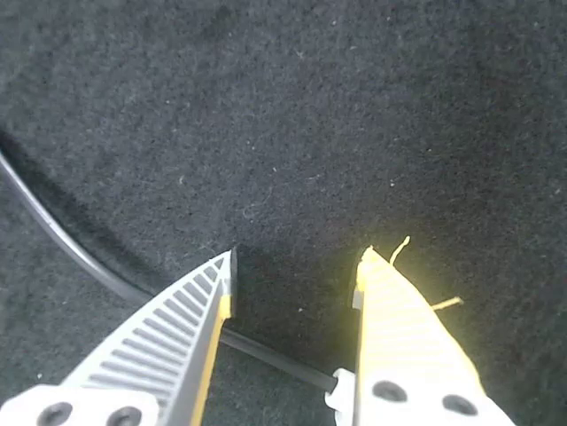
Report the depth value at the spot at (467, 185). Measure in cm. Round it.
It's roughly 13cm from the lens.

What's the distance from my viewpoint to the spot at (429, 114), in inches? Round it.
It's 5in away.

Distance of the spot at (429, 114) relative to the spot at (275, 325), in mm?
Just about 82mm.

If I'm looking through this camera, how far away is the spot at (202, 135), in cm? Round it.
Roughly 12cm from the viewpoint.

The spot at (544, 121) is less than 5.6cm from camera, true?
no

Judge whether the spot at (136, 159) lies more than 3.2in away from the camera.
yes

